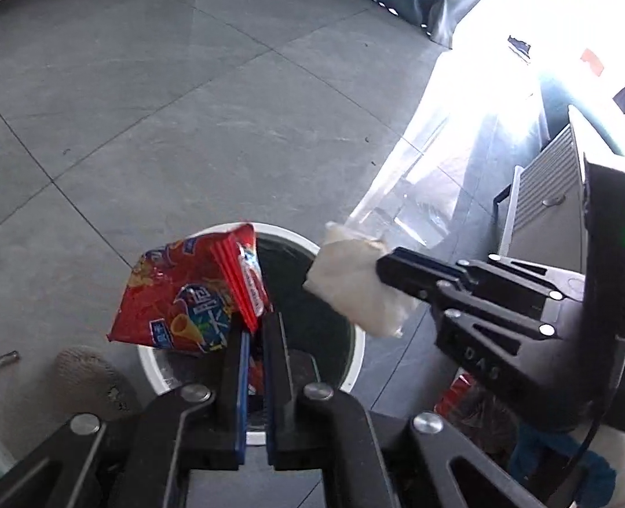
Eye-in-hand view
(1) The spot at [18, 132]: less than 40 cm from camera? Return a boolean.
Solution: False
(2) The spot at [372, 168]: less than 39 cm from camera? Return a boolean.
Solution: False
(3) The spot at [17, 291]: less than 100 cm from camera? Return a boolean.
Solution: True
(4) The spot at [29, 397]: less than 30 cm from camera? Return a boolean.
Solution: False
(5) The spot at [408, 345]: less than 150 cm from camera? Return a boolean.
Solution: True
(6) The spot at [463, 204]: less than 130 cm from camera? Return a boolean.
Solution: True
